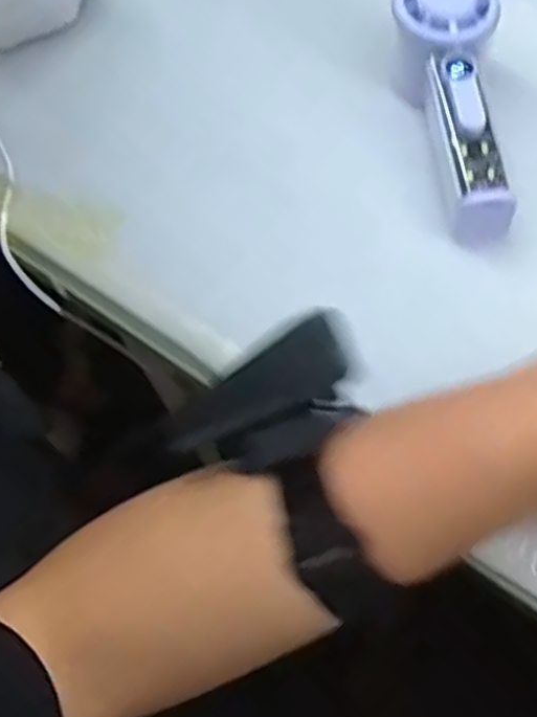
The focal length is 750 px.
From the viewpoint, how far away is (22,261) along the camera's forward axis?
0.43m

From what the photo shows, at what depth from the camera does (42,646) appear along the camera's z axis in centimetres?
27.5

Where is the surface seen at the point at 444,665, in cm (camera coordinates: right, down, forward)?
(18.8, 32.2, 78.5)

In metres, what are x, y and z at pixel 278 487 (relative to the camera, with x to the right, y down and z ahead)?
(0.005, 0.045, 0.268)

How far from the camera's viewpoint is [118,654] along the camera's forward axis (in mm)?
277

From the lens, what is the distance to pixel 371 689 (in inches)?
30.71

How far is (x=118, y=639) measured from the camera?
27.5cm

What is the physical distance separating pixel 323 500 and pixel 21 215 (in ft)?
0.83

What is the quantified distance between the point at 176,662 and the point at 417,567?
9.4cm

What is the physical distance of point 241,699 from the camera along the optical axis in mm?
760

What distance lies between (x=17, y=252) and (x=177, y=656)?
0.799ft

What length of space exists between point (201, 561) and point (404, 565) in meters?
0.07

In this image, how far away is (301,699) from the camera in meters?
0.77

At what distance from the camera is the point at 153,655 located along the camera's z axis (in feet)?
0.92

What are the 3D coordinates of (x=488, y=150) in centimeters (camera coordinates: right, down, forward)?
(11.5, -10.8, 37.2)

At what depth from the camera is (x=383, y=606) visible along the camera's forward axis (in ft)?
2.57
